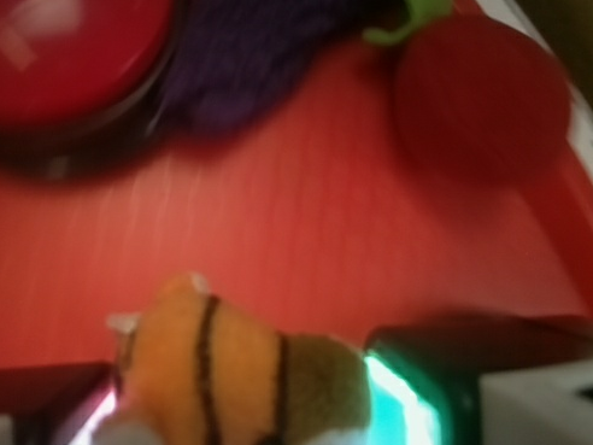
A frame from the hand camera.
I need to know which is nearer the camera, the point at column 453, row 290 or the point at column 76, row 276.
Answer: The point at column 76, row 276 is closer.
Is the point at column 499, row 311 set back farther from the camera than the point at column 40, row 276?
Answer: yes
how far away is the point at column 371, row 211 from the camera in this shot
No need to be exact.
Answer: Roughly 0.13 meters from the viewpoint.
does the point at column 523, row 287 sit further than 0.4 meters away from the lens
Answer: no
